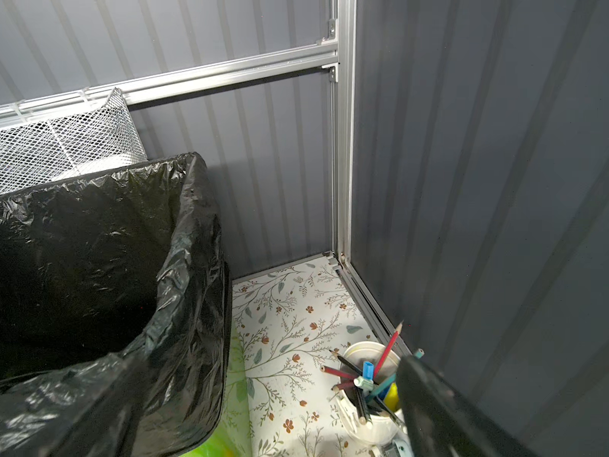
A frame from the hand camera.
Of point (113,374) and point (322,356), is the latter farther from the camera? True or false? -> true
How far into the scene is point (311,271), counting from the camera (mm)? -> Point (311,271) sits about 673 millimeters away.
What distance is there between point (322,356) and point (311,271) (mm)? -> Best guess: 211 millimeters.
